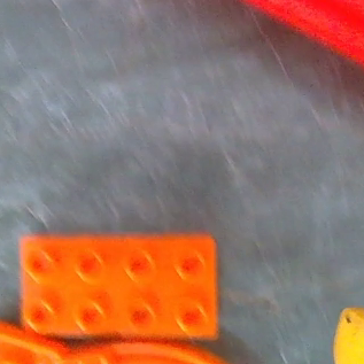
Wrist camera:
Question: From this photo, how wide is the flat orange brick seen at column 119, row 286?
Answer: 3.2 centimeters.

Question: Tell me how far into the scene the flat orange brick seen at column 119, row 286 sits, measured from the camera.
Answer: 14.2 centimeters.

